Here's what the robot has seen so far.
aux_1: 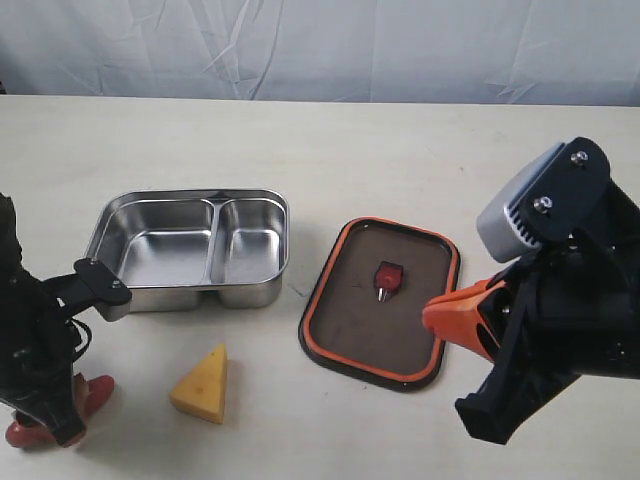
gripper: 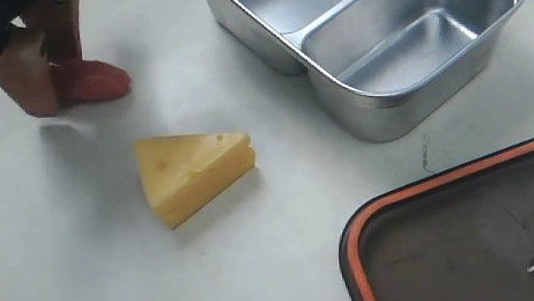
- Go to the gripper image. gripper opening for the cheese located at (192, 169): 0.062 meters
